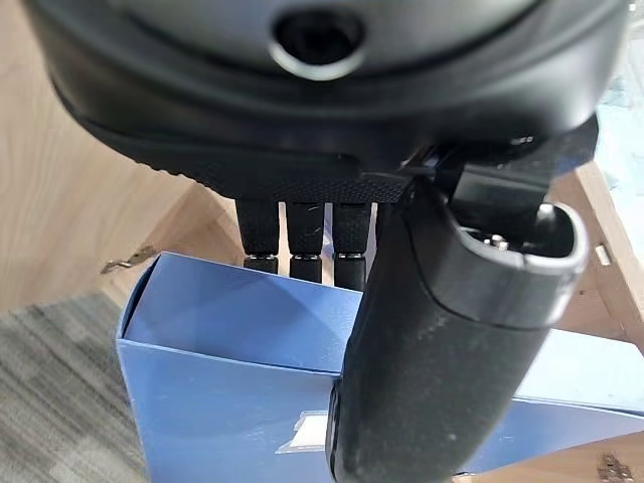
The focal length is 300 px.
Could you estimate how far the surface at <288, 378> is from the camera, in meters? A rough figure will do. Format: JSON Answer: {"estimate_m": 0.10}
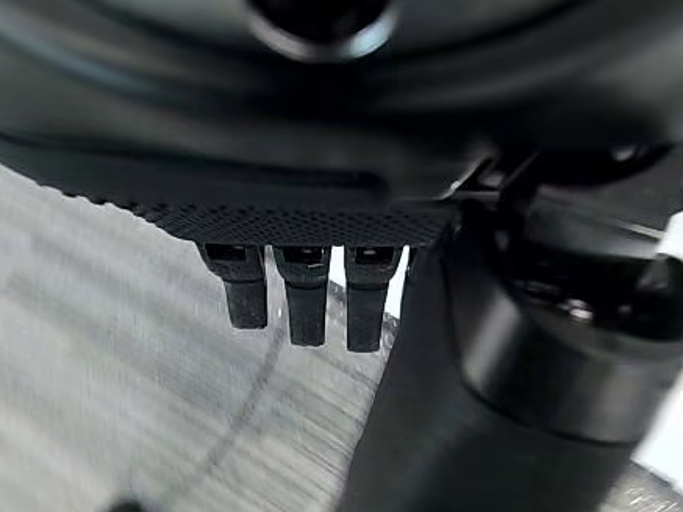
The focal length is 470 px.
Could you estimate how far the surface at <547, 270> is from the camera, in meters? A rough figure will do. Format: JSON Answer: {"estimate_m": 0.06}
